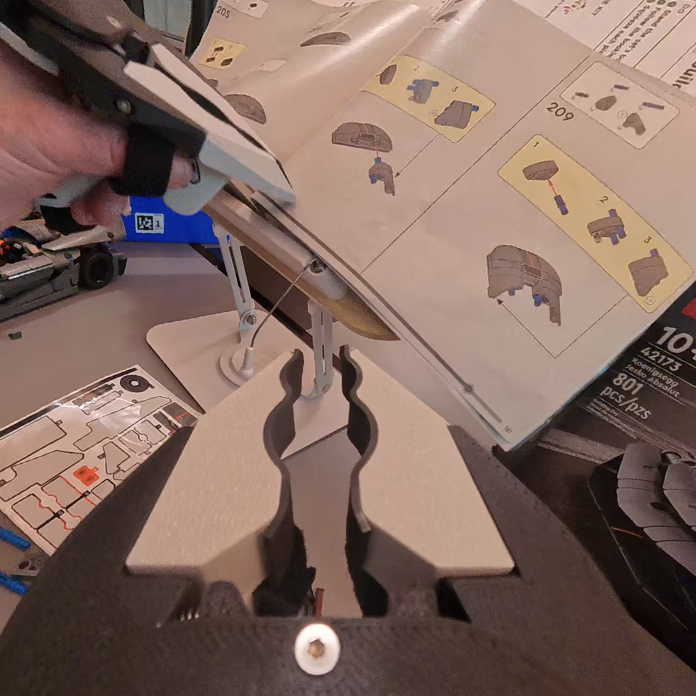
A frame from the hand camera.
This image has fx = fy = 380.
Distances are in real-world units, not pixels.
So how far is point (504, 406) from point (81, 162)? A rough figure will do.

26 centimetres

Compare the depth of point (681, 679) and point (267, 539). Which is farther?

Point (681, 679)

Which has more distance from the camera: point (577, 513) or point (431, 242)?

Point (577, 513)

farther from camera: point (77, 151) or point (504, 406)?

Point (504, 406)

